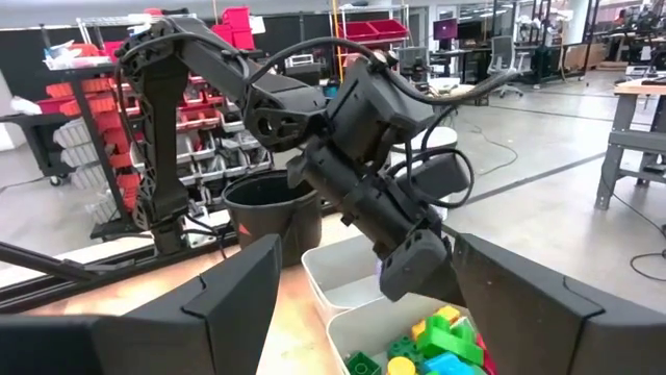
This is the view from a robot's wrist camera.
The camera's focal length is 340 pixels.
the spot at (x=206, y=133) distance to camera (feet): 7.2
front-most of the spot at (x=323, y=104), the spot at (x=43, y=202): spot at (x=323, y=104)
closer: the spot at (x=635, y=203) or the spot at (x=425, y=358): spot at (x=425, y=358)
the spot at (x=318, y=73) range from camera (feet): 7.6
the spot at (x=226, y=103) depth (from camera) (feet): 7.0
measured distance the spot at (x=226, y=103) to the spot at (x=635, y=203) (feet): 9.4
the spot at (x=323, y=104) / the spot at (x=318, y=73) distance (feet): 6.9
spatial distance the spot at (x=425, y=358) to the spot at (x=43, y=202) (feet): 14.0
